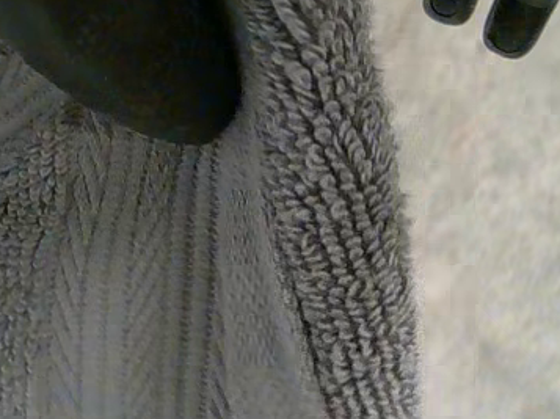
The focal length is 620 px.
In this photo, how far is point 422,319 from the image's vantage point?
0.60 metres

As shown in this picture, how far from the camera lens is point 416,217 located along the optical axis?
1.991 feet

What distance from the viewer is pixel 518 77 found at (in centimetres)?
57.5

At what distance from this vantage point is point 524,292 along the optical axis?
55.8cm

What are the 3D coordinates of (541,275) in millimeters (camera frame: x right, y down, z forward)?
(232, 58, 553)

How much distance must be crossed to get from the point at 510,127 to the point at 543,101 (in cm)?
3.7

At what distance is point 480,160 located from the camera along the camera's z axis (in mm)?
585

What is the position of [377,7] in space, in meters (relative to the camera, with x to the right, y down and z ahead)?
(0.103, -0.214, 0.646)

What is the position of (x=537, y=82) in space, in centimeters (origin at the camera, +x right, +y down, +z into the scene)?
(23.7, -11.7, 56.7)

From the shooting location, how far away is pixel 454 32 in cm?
60.5

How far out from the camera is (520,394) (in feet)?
1.82

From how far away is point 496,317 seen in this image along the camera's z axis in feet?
1.86

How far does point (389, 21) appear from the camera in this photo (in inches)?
25.04
